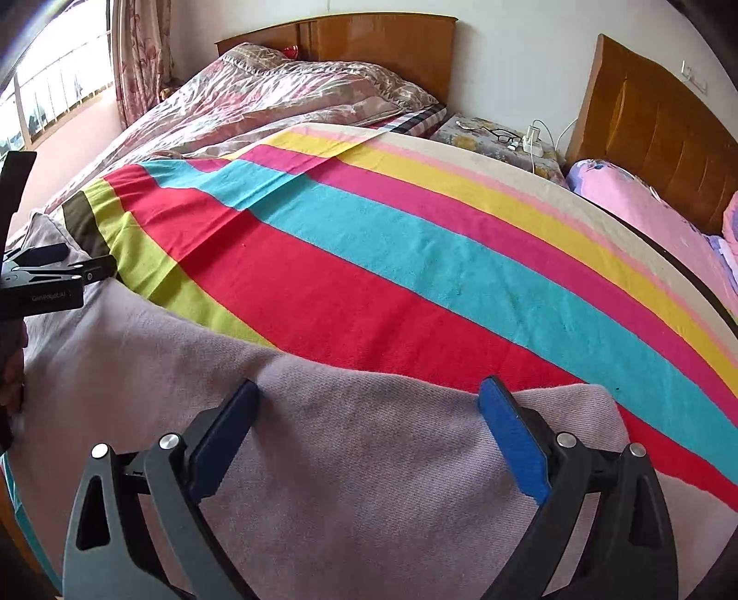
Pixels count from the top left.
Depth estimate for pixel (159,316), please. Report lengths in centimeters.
Its depth is about 11.7 centimeters.
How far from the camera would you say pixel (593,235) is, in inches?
That's 7.8 inches.
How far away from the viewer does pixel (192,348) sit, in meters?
Somewhere near 0.110 meters.
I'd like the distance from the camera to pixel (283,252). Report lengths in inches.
Depth: 6.8 inches.
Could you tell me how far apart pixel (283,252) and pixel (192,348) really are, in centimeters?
Roughly 8.7 centimeters.
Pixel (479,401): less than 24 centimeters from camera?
yes
